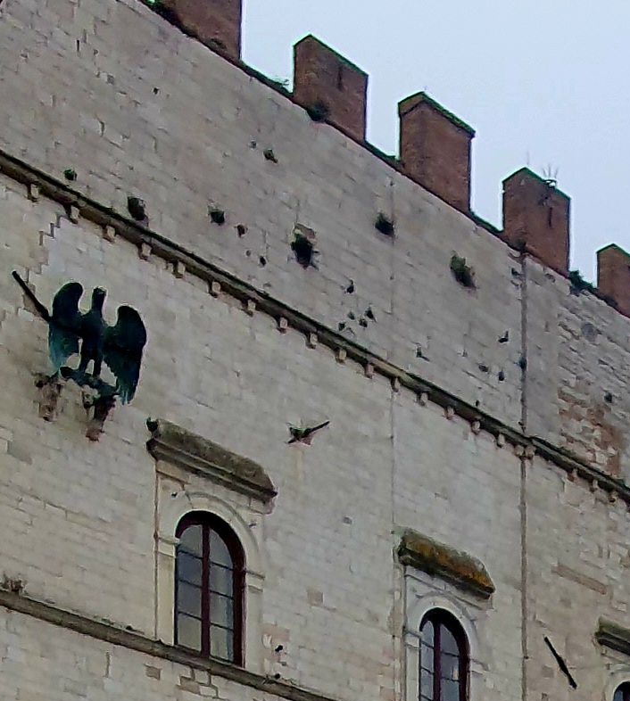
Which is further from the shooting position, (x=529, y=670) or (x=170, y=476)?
(x=529, y=670)

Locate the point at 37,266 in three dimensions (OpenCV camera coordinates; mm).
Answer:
(-2336, -711, 17996)

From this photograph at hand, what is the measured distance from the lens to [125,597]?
17835mm

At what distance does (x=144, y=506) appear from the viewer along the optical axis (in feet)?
60.0

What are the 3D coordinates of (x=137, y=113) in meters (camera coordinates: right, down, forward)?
(-1.59, -2.12, 19.30)

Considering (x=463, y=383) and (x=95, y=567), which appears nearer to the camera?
(x=95, y=567)

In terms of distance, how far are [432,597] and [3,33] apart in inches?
278

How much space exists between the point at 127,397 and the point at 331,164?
14.0 ft

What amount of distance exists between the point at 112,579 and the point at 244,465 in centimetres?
208

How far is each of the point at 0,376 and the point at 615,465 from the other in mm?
9462

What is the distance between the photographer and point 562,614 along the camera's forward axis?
75.4ft

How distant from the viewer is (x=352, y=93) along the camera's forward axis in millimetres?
22199

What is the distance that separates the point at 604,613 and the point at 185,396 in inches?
270

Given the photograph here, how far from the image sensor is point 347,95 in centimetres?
2210

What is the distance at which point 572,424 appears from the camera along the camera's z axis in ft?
78.7

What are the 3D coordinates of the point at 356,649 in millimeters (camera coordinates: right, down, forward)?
(396, 2829, 20046)

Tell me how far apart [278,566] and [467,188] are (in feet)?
19.2

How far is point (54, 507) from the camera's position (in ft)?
57.2

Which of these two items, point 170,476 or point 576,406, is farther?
point 576,406

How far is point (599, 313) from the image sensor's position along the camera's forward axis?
25011 millimetres

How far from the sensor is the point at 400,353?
21.7 m
